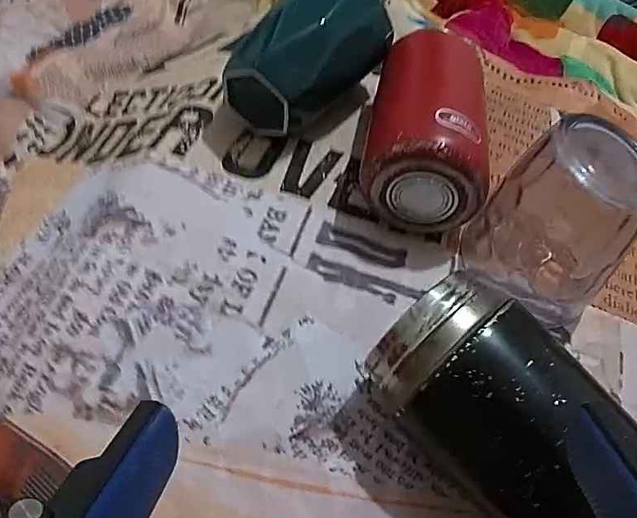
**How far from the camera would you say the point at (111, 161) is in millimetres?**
approximately 276 millimeters

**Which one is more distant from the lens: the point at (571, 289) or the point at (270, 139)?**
the point at (270, 139)

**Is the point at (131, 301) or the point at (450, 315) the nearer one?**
the point at (450, 315)

